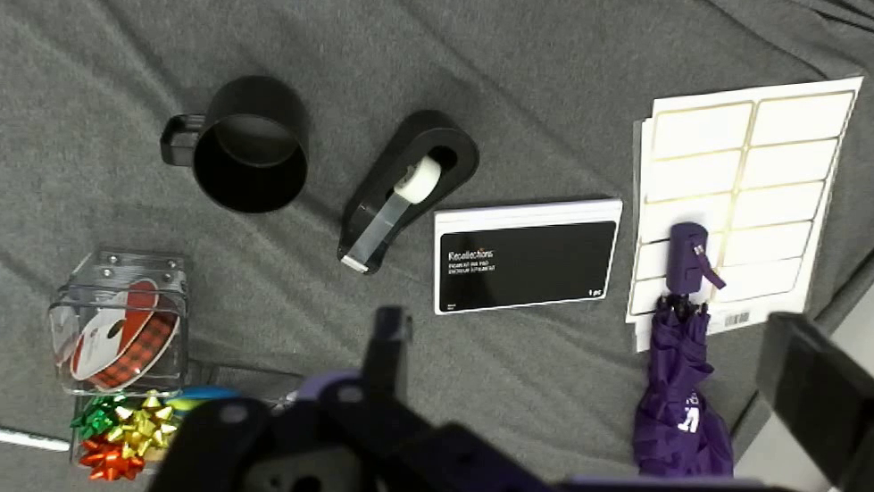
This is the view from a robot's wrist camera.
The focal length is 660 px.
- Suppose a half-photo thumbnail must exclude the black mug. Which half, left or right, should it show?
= right
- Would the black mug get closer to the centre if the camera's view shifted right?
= no
